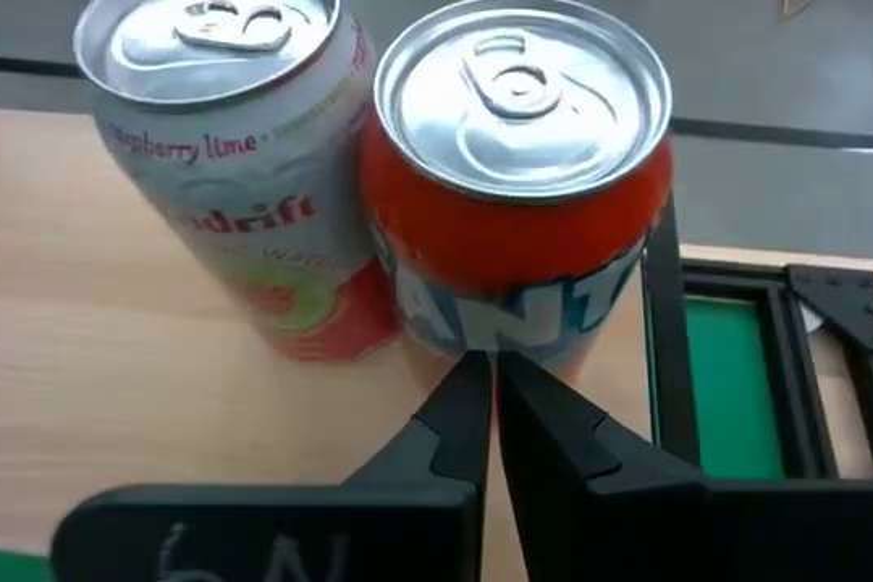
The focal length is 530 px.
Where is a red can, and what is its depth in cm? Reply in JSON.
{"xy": [516, 144], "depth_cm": 9.3}
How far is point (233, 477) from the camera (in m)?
0.18
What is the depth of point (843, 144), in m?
1.54
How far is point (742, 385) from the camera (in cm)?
34.6
